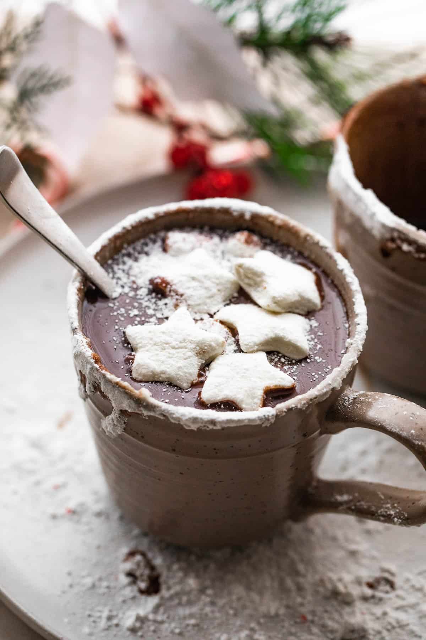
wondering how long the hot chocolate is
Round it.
8 centimetres.
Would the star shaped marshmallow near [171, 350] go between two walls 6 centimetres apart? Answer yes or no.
Yes.
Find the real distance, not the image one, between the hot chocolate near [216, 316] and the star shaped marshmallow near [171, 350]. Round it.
2 centimetres.
